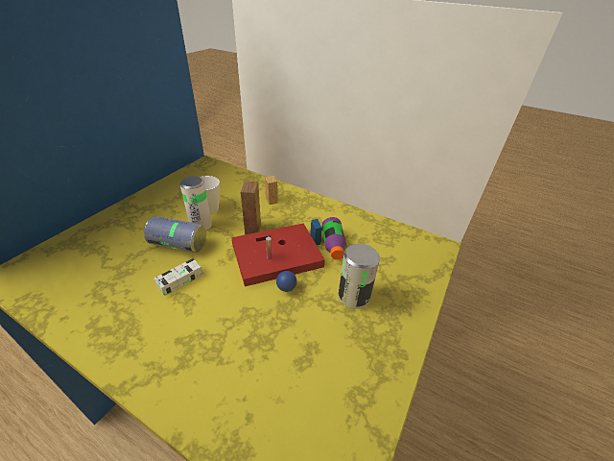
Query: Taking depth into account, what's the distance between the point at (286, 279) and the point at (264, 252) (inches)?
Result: 4.4
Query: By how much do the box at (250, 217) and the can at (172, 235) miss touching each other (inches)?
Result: 3.5
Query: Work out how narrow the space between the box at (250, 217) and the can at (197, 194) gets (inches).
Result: 3.5
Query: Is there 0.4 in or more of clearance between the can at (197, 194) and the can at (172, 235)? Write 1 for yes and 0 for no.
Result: 1
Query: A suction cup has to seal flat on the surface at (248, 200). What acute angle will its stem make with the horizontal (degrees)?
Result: 0
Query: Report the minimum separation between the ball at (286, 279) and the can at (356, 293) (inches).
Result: 3.4
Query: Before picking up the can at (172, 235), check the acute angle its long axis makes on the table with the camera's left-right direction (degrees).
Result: 13
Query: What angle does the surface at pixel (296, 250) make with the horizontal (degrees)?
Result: 0
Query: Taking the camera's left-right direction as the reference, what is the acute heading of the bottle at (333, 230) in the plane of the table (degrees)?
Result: 86
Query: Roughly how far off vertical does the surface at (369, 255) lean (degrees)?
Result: 90
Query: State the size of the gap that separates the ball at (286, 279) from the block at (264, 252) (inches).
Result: 0.4
